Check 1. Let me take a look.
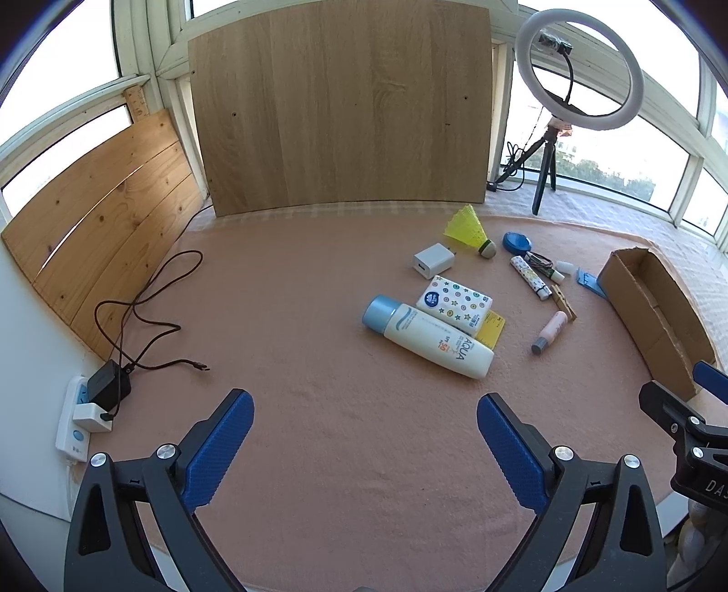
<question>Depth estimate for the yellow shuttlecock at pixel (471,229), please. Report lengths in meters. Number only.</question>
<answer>0.376</answer>
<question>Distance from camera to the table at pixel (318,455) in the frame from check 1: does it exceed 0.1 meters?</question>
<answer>Yes.</answer>
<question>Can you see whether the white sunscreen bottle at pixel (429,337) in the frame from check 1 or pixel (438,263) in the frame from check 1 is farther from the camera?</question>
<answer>pixel (438,263) in the frame from check 1</answer>
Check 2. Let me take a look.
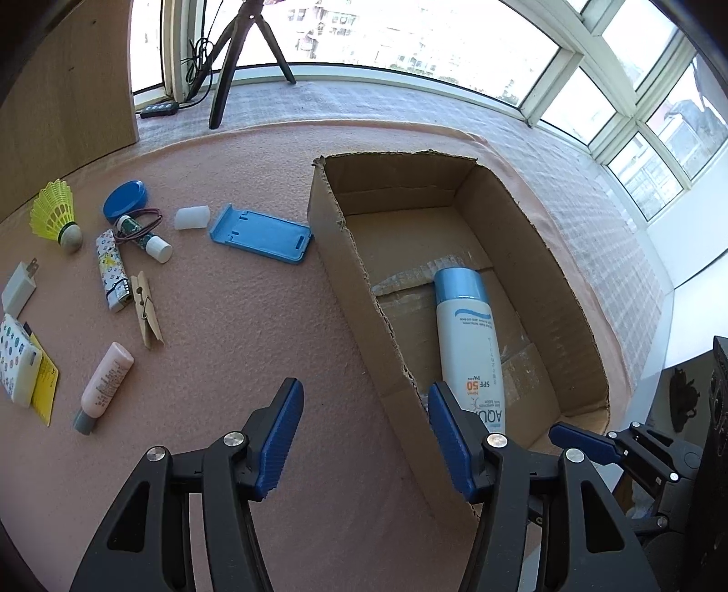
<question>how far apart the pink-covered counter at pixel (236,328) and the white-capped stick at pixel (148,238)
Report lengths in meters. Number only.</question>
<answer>0.107</answer>
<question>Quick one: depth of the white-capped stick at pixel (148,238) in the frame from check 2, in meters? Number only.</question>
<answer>0.164</answer>
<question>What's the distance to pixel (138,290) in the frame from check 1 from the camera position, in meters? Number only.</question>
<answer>0.375</answer>
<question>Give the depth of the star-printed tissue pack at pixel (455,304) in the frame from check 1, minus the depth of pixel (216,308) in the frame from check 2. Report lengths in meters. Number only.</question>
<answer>0.123</answer>
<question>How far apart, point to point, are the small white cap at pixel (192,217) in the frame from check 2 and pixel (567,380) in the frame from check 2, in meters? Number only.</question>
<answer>0.350</answer>
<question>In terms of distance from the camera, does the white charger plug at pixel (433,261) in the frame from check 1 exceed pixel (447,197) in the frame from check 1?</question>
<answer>No.</answer>
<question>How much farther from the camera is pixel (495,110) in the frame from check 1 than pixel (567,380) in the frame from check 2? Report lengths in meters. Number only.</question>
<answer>0.229</answer>
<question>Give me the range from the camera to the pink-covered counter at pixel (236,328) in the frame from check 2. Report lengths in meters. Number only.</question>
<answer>0.173</answer>
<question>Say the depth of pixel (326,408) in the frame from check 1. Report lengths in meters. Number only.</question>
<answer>0.263</answer>
